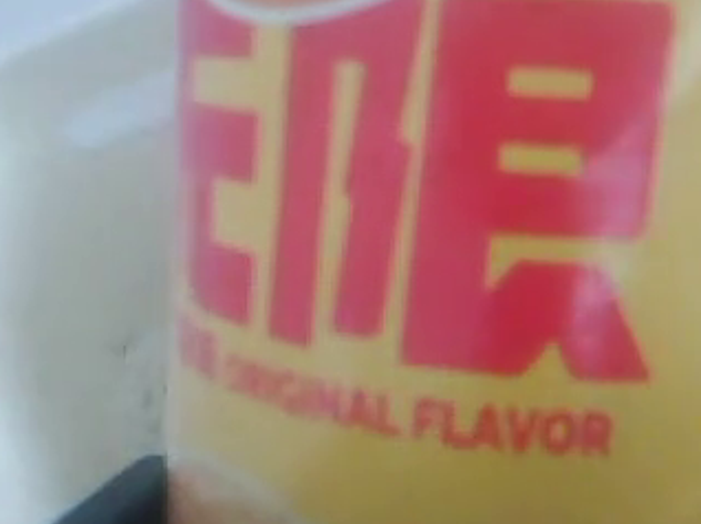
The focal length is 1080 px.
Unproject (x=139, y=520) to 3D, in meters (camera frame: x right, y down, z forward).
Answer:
(-0.019, 0.024, 0.102)

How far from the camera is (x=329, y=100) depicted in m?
0.074

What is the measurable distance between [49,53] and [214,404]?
0.288 m

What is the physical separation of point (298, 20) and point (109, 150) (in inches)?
12.69

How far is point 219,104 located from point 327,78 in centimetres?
1.1

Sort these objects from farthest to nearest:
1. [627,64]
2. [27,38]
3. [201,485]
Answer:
[27,38] > [201,485] > [627,64]

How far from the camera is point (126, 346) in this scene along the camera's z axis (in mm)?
399

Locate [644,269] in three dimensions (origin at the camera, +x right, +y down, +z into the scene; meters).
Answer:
(0.019, 0.000, 0.070)

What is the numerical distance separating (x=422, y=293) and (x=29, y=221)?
31.7 centimetres

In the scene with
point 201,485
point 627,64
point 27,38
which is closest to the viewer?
point 627,64

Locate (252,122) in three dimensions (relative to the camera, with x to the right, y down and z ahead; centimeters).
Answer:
(-0.7, -1.0, 7.9)

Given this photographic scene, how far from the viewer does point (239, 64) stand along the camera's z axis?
79 mm

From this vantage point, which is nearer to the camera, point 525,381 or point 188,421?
point 525,381

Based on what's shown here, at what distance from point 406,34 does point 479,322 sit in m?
0.019

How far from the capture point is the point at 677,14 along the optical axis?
0.067 metres

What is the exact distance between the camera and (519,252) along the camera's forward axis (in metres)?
0.070

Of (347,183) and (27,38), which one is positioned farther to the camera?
(27,38)

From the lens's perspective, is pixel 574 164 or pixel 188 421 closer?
pixel 574 164

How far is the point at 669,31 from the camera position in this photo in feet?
0.220

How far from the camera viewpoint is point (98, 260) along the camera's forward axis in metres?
0.389

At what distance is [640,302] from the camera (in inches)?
2.75

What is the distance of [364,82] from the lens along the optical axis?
0.072m
